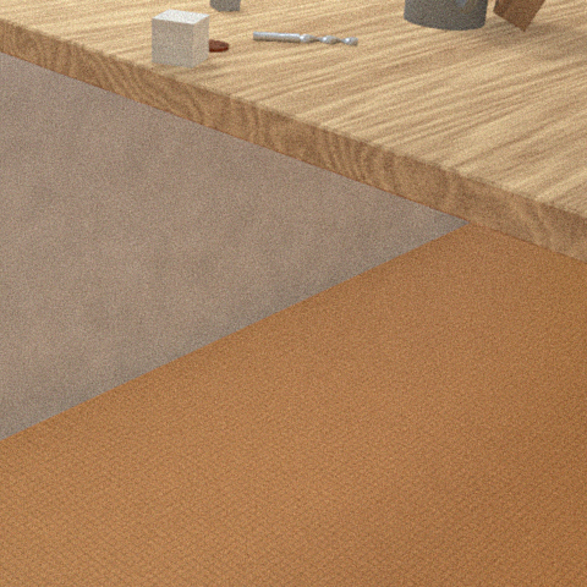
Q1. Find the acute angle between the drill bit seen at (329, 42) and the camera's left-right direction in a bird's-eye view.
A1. Approximately 1 degree.

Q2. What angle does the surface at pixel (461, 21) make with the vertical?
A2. Approximately 0 degrees.

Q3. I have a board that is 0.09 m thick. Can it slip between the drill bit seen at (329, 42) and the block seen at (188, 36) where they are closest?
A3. No.

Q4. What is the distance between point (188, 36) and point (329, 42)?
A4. Approximately 0.14 m.

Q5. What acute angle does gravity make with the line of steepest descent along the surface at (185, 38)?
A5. Approximately 0 degrees.

